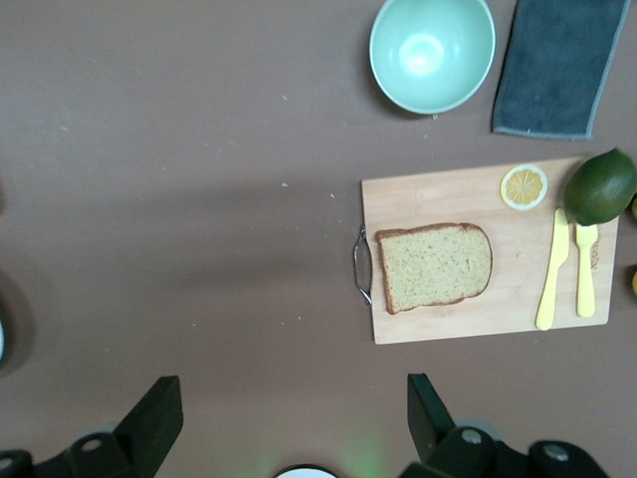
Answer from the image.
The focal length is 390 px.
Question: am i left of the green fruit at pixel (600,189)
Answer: yes

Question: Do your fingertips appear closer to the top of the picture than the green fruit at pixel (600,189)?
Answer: no

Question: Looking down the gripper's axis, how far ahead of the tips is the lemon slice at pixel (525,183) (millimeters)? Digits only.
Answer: 334

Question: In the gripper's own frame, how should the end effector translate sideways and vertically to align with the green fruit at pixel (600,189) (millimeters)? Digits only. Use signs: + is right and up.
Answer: (+328, +86)

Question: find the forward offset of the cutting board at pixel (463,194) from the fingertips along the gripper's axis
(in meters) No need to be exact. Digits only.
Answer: 0.34

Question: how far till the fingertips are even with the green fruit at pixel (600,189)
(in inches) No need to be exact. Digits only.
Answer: 11

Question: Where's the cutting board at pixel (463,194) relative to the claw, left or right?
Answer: right

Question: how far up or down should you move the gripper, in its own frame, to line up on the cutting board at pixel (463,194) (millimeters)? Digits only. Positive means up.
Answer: +80

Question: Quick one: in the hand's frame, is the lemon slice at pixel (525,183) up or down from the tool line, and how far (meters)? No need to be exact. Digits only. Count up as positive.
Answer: +0.09

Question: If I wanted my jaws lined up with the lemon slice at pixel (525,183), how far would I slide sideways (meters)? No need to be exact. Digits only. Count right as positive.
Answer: +0.27

